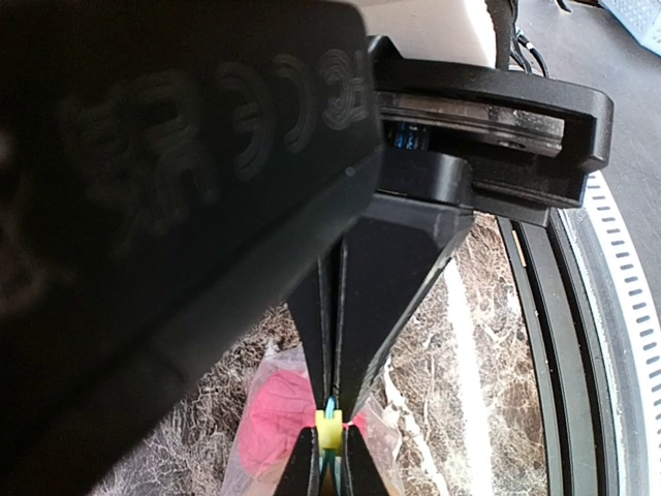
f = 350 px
1. Say which is more distant from the camera: pixel (572, 200) or pixel (208, 452). Tell me briefly.
Measured from the camera, the farther of pixel (572, 200) and pixel (208, 452) is pixel (208, 452).
2. Say which is more distant from the camera: pixel (352, 321) or pixel (235, 393). Tell me briefly.
Measured from the camera, the farther of pixel (352, 321) and pixel (235, 393) is pixel (235, 393).
3. How far are pixel (235, 393) and pixel (352, 321) from each other in millimetres? Tell me briefly.
The Euclidean distance from pixel (235, 393) to pixel (352, 321) measures 157 mm.
